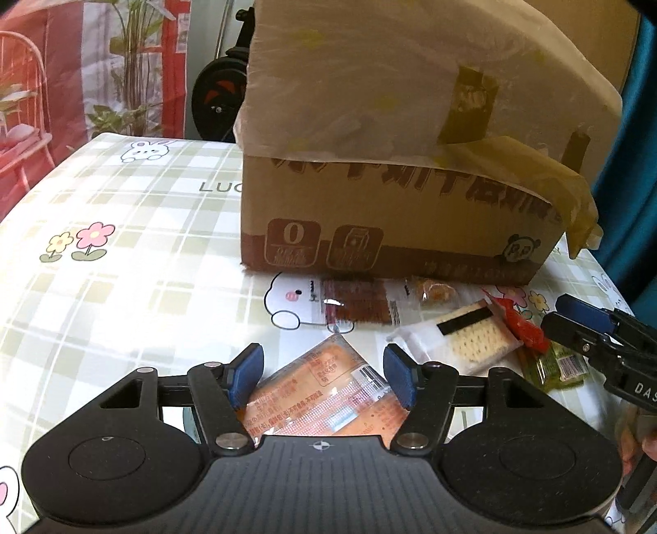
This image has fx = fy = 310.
- In this picture, how far from the camera is the checked tablecloth near (123, 255)?
- roughly 21.3 centimeters
- What distance is the cracker packet near (472, 333) from the camera at?
- roughly 20.2 centimeters
- From the cardboard box near (403, 230), how far is the cracker packet near (472, 333)?
- roughly 9.2 centimeters
- What depth does the camera see the brown wafer packet near (357, 306) at?
- roughly 22.3 centimeters
- Give me the depth of the cardboard box near (403, 230).
- roughly 20.8 centimeters
- Next: the green packet near (554, 366) or the surface at (568, 220), which is closer to the camera?
- the surface at (568, 220)
